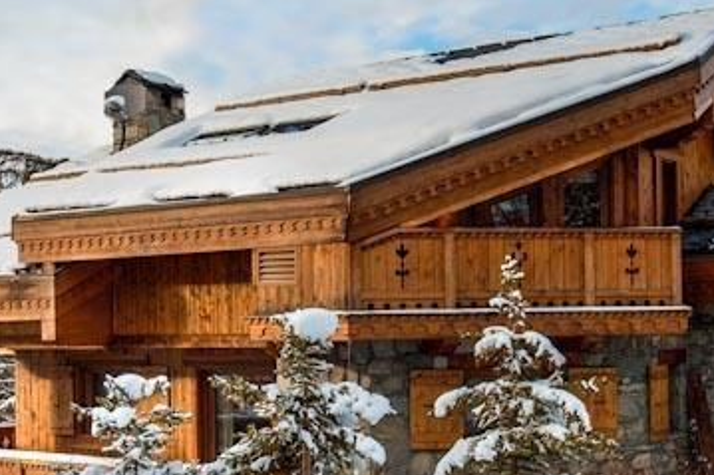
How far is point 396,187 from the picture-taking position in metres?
13.4

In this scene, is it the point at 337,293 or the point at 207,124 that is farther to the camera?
the point at 207,124

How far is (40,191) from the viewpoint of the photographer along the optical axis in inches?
749

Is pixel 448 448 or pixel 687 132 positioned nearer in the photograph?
pixel 448 448

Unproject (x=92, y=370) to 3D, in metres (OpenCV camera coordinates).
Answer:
(-4.18, 2.11, 18.40)

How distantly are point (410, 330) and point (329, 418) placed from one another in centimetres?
312

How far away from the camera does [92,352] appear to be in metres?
18.0

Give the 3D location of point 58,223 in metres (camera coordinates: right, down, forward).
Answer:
(-3.94, -0.17, 15.58)

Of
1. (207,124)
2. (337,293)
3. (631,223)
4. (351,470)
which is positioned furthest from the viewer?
(207,124)

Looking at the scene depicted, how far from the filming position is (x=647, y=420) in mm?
15330

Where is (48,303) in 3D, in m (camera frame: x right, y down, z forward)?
(-4.20, 0.90, 15.94)

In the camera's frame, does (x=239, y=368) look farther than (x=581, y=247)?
Yes

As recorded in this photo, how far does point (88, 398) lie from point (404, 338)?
6.94 m

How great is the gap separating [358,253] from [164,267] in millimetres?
4233

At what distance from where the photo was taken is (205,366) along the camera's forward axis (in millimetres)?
17085

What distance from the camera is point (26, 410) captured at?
1864cm

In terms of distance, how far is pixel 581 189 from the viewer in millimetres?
16260

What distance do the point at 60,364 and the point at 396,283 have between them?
716 centimetres

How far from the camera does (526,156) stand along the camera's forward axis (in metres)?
14.4

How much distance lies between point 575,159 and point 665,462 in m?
4.36

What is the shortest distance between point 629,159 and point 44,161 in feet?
84.3

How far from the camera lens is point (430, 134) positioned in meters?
14.3

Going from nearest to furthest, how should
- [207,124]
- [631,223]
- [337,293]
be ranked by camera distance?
[337,293] → [631,223] → [207,124]
